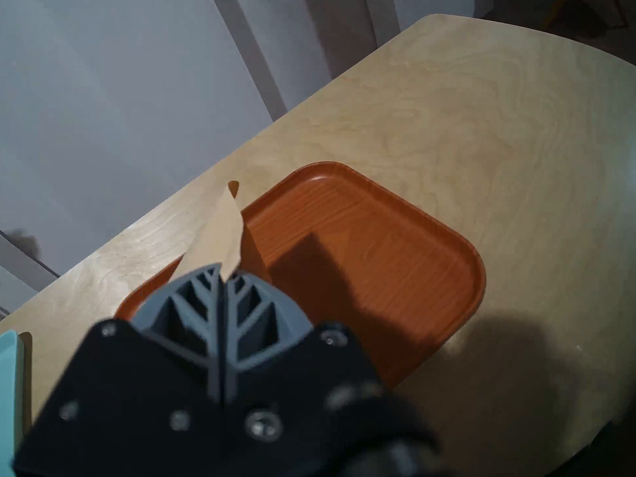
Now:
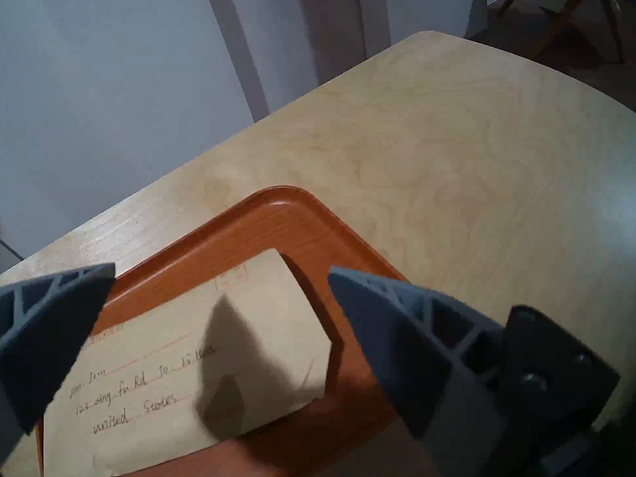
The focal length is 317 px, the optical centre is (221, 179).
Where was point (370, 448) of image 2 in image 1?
[428, 370]
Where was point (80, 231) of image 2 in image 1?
[134, 228]
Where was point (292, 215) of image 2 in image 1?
[330, 187]
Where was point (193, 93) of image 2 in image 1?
[213, 104]
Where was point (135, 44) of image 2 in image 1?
[154, 62]
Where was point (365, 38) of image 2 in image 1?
[375, 31]
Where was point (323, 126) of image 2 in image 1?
[347, 110]
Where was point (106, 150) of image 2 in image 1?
[134, 166]
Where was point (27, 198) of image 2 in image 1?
[63, 220]
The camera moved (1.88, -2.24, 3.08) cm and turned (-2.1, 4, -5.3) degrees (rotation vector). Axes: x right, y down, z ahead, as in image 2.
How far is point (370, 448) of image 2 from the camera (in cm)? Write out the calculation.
Match in image 1: (428, 370)
Lens distortion: too large to triangulate
Estimated depth ≈ 12.6 cm
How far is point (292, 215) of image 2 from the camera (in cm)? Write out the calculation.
Match in image 1: (330, 187)
Lens distortion: small
With the camera's turn undone = (330, 187) rotated by (2.1, -4, 5.3) degrees = (305, 184)
Disparity in y = 184 - 215 = -31 px
Pixels from centre = 184 - 179 = 5 px
Depth = (focal length * move down - pixels from centre * move ahead) / disparity = (317 * (-2.24) - 5 * 3.08) / (-31) = (-710.08 - 15.4) / (-31) = -725.48 / (-31) = 23.4 cm
